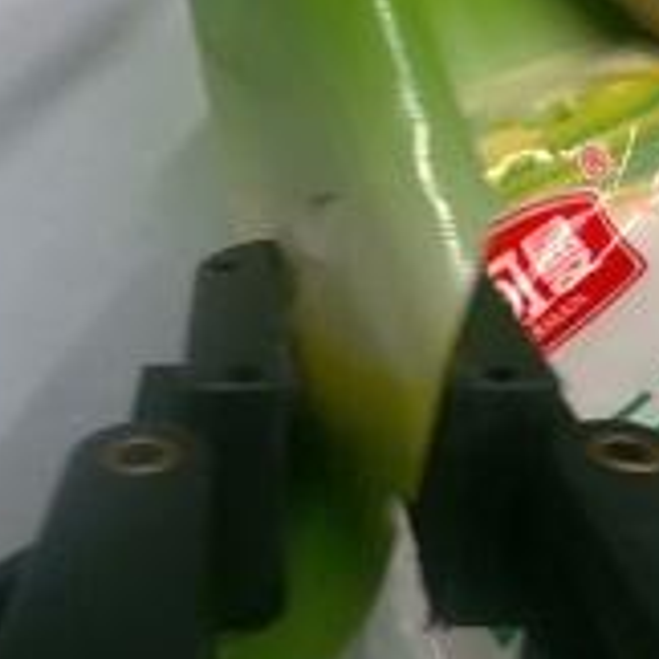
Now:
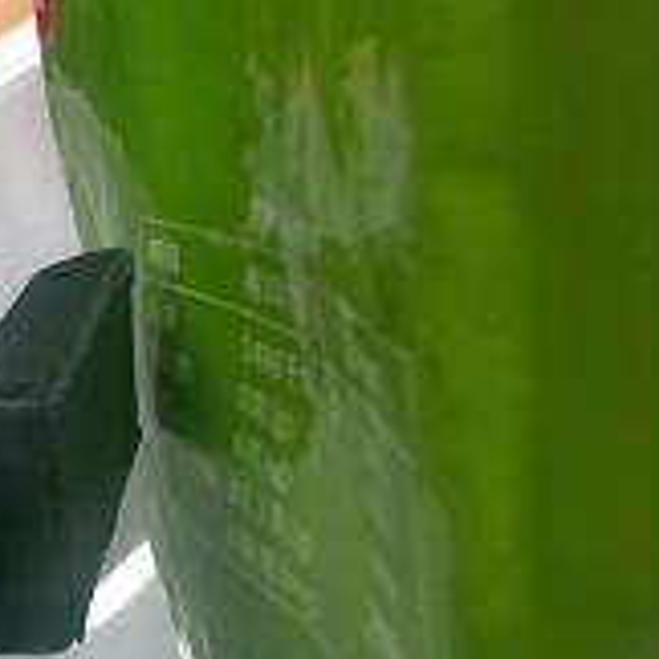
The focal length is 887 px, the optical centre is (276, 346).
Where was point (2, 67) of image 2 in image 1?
out of view
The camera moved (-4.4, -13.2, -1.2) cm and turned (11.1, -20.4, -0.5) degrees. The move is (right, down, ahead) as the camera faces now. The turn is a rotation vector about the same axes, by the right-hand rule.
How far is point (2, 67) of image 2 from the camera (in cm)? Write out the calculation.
Same point in image 1: out of view, so can't triangulate
Estimated depth ~ 30.7 cm
